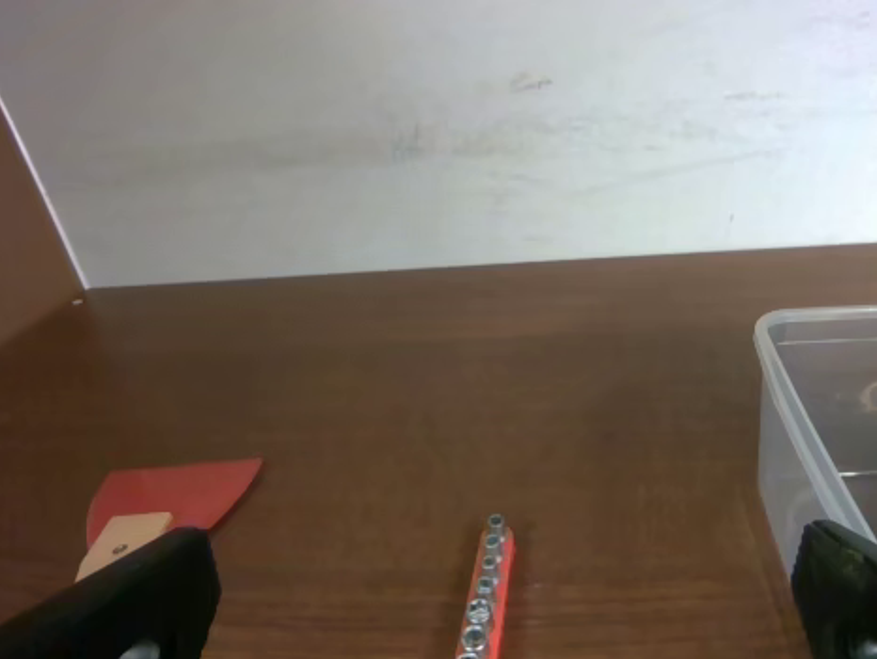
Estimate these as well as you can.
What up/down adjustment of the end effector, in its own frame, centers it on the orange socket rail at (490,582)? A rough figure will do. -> Down: 6 inches.
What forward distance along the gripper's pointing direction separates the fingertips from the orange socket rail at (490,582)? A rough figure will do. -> Around 5 inches.
